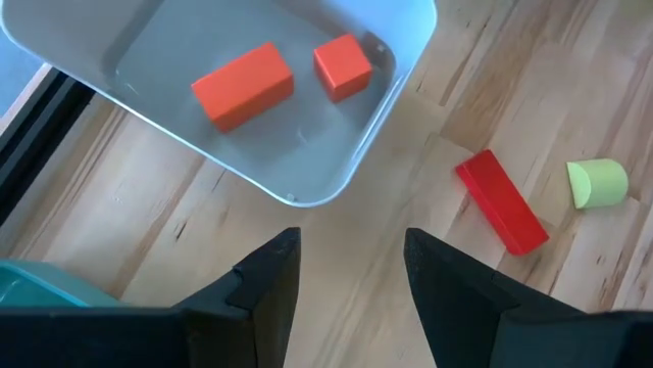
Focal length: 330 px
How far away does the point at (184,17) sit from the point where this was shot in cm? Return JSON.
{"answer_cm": 24.5}
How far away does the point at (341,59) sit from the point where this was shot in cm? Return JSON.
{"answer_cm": 21.6}
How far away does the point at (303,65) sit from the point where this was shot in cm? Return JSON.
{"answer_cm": 24.5}
